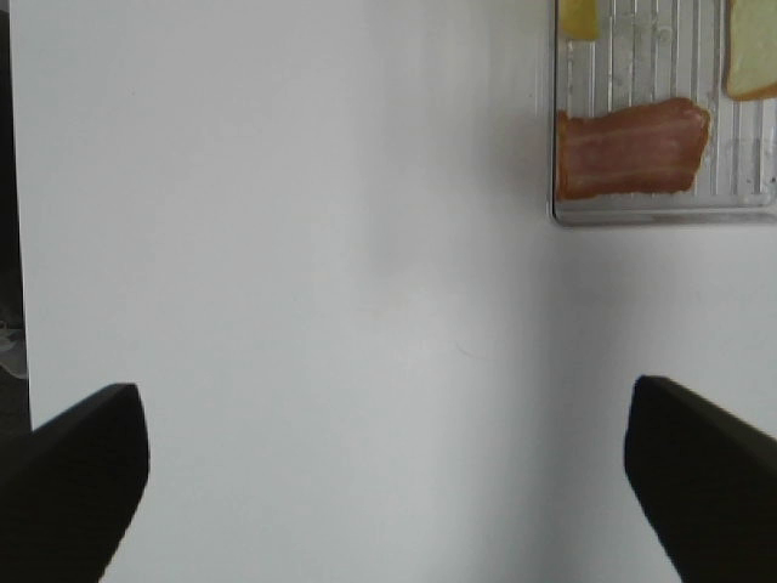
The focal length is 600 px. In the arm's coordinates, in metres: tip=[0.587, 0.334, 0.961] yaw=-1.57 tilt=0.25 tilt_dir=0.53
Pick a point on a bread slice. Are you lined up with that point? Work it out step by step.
Bread slice: at (750, 79)
Where the gripper would land: (430, 263)
Error right in the image ≈ 0.157 m
Error up in the image ≈ 0.101 m
Image right, in the arm's axes = (cos(yaw), sin(yaw)) = (cos(-1.57), sin(-1.57)) = (0.001, -1.000)
Image up, in the arm's axes = (-sin(yaw), cos(yaw)) = (1.000, 0.001)
Move = error right × image right + error up × image up = 0.157 × (0.001, -1.000) + 0.101 × (1.000, 0.001) = (0.101, -0.157) m
New position = tip + move = (0.587, 0.334) + (0.101, -0.157) = (0.688, 0.177) m
Length of the move = √(0.101² + (-0.157)²) = 0.187 m
Lined up (within 0.02 m)? 0.187 ≥ 0.02, so no
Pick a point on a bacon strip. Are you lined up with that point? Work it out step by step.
Bacon strip: at (644, 148)
Where the gripper would land: (430, 263)
Error right in the image ≈ 0.112 m
Error up in the image ≈ 0.067 m
Image right, in the arm's axes = (cos(yaw), sin(yaw)) = (cos(-1.57), sin(-1.57)) = (0.001, -1.000)
Image up, in the arm's axes = (-sin(yaw), cos(yaw)) = (1.000, 0.001)
Move = error right × image right + error up × image up = 0.112 × (0.001, -1.000) + 0.067 × (1.000, 0.001) = (0.067, -0.112) m
New position = tip + move = (0.587, 0.334) + (0.067, -0.112) = (0.654, 0.222) m
Length of the move = √(0.067² + (-0.112)²) = 0.131 m
Lined up (within 0.02 m)? 0.131 ≥ 0.02, so no
